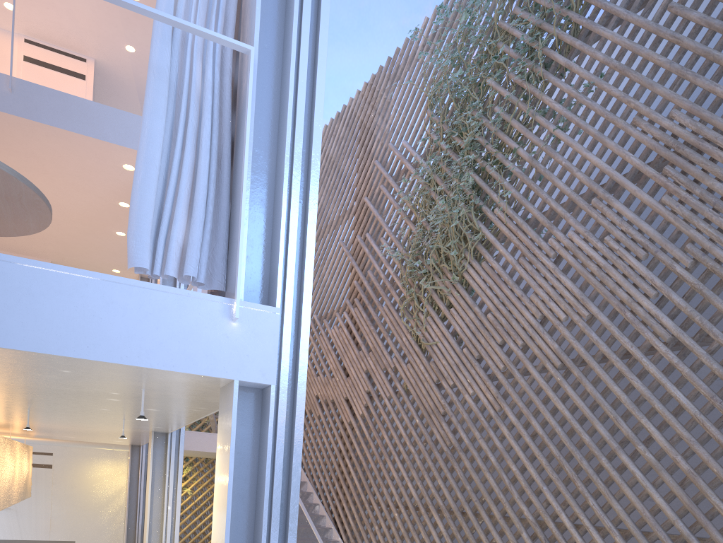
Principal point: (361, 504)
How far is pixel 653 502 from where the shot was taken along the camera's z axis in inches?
146

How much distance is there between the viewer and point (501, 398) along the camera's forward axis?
3047 mm

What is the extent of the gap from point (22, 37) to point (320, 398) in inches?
117

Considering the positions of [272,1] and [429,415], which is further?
[429,415]

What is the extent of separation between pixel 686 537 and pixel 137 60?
4414 millimetres

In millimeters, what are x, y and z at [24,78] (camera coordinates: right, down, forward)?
(-2147, -2713, 3700)

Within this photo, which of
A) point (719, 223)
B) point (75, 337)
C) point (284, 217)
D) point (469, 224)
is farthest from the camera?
point (469, 224)

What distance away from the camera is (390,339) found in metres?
3.98

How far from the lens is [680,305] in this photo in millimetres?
2239

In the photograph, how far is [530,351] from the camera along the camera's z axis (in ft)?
15.9

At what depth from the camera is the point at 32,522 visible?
601 cm

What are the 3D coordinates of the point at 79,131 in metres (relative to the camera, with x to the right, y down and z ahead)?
(-1.30, -1.72, 2.68)

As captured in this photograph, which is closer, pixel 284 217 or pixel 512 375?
pixel 284 217

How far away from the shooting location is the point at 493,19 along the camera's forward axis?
3295 millimetres

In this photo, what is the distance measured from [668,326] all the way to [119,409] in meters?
2.08

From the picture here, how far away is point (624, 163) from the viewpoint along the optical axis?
2.55 m

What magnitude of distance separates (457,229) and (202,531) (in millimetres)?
4687

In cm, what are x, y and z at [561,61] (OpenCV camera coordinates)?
(96, -213, 278)

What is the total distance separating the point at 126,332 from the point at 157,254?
242 mm

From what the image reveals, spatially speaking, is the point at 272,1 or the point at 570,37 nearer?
the point at 272,1

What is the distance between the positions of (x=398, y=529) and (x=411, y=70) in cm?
314

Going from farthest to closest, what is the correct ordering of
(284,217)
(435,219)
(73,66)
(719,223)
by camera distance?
(73,66) → (435,219) → (719,223) → (284,217)

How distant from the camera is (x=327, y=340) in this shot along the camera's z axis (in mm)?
4773
